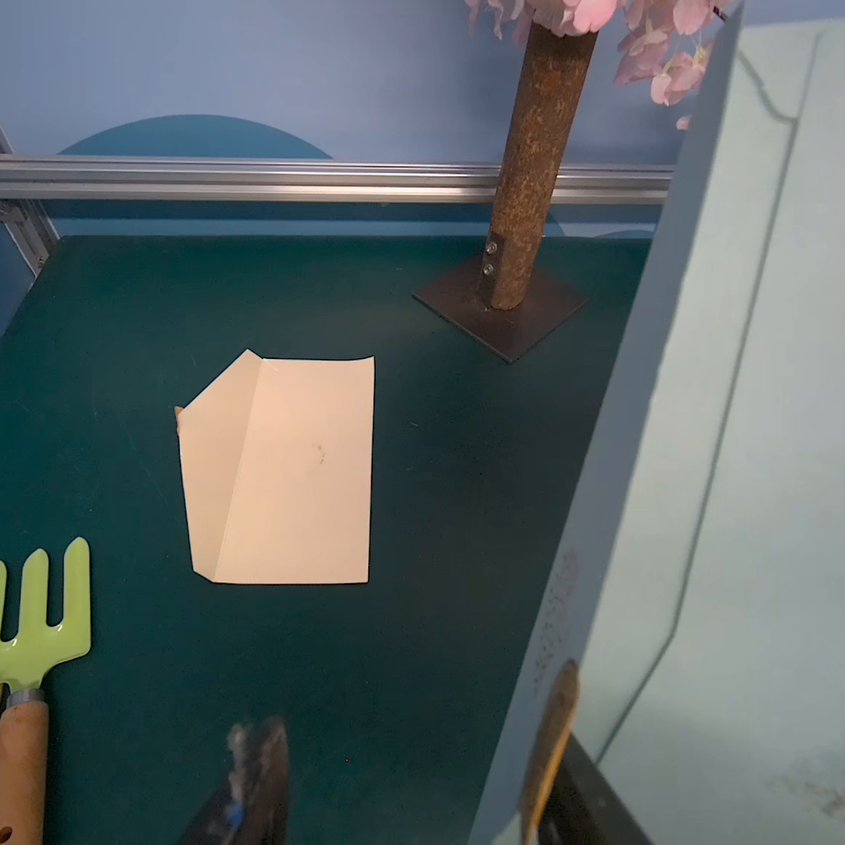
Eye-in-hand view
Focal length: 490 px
Operator: If this photo were printed mirror-reversed across a two-page spread, which page would the envelope be on, right or left?
Robot: Right.
Operator: If the envelope were nudged toward the picture's centre line, which way would it travel, right or left?
Robot: Right.
